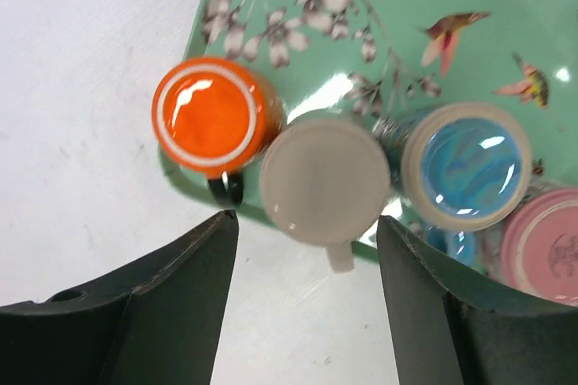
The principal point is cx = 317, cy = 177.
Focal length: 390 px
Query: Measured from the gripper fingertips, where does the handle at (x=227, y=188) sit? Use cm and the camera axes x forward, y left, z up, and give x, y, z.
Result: (19.4, 7.4, 0.8)
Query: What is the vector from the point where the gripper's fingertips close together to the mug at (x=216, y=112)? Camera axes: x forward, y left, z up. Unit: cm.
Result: (12.3, 6.5, 6.2)
